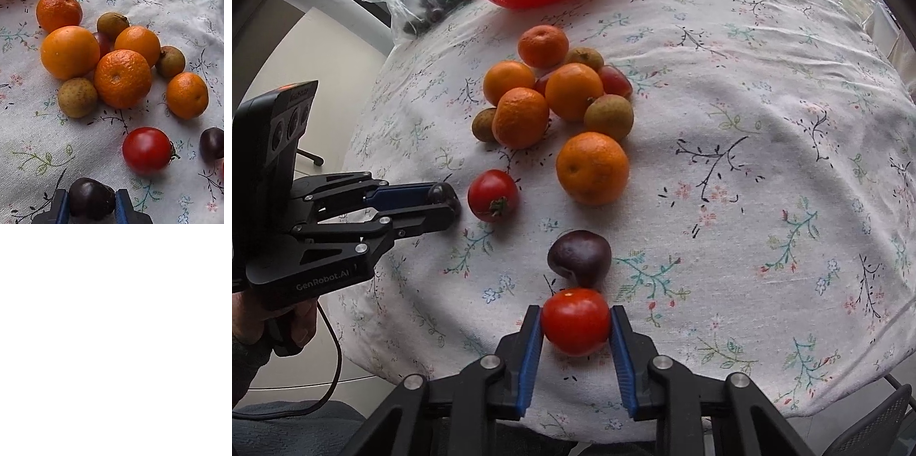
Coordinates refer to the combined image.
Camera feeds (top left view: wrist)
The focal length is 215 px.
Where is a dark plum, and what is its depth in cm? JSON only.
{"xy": [92, 203], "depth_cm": 11.3}
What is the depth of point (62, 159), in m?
0.133
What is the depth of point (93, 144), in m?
0.141
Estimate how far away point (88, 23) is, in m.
0.174
